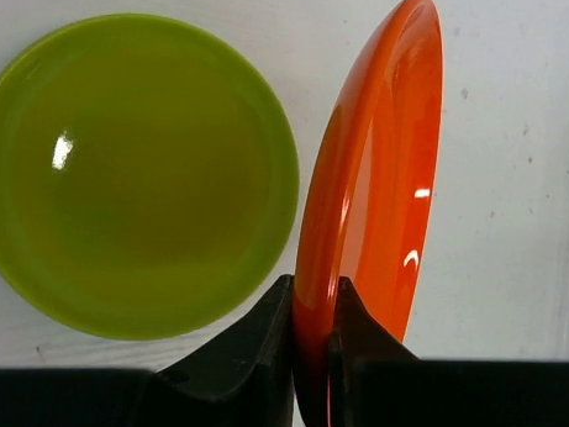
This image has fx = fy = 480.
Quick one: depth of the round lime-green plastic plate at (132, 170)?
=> 23.1 cm
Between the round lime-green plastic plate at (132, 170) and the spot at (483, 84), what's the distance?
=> 27.6 cm
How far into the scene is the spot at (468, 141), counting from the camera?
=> 36.5 cm
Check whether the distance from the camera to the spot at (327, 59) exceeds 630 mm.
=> no
